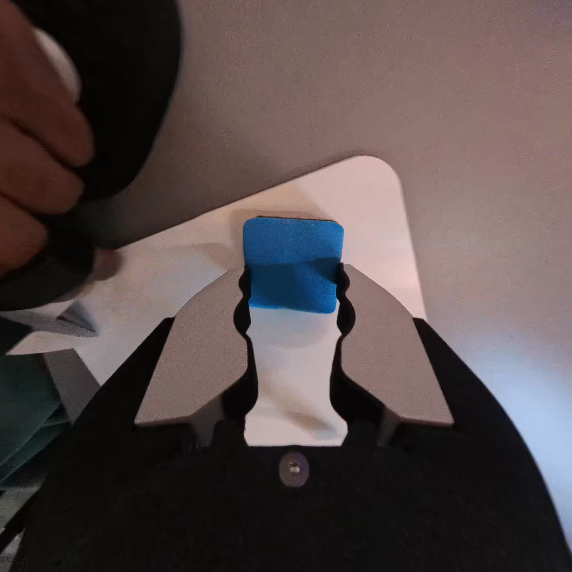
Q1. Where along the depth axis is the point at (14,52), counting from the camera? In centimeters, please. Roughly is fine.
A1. 8 centimeters

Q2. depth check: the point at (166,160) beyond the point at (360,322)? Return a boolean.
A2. True

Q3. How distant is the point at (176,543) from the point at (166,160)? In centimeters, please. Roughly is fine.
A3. 15 centimeters

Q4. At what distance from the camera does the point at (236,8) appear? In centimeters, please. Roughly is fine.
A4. 12 centimeters

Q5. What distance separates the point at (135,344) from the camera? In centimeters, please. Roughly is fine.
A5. 18 centimeters

